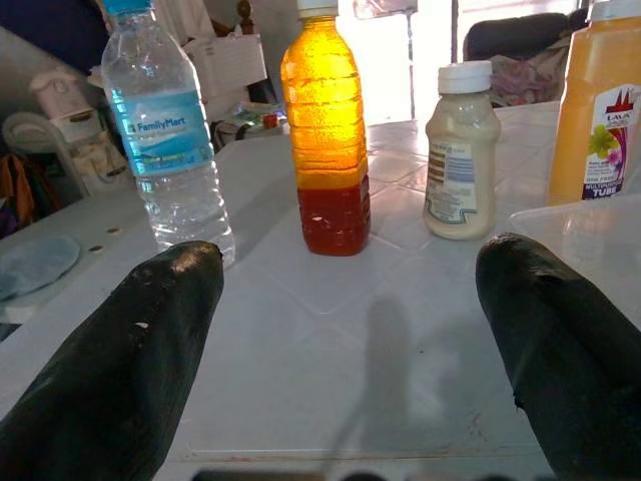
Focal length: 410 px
depth reading for pixel (513, 256): 8.6 centimetres
depth reading for pixel (405, 265): 34.1 centimetres
depth reading for pixel (452, 157): 31.6 centimetres
